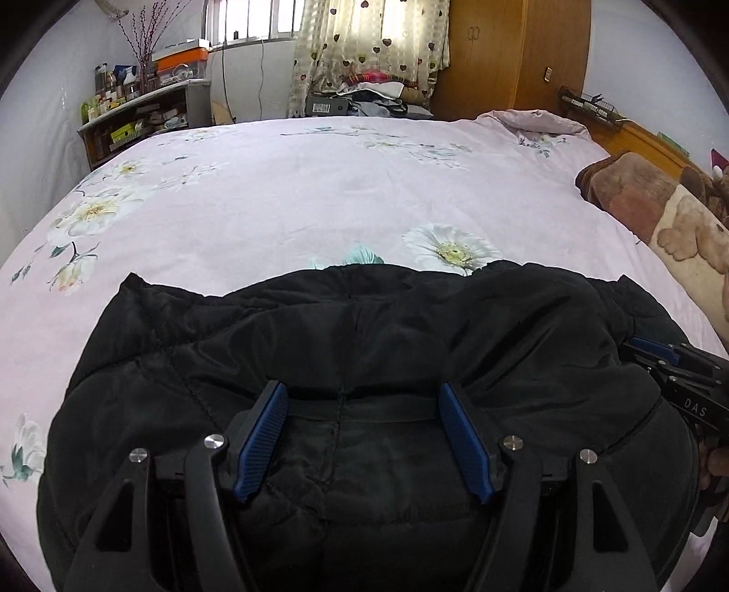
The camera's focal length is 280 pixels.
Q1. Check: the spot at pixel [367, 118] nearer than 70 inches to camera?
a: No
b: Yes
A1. b: Yes

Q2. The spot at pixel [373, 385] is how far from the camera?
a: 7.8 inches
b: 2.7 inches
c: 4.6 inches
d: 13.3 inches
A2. c: 4.6 inches

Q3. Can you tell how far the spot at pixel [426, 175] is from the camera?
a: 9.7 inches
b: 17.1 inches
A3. b: 17.1 inches

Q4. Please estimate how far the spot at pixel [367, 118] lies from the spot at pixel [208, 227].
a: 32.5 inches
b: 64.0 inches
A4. a: 32.5 inches

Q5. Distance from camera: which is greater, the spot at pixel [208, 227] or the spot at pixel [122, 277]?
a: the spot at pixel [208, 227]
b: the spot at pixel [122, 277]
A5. a: the spot at pixel [208, 227]

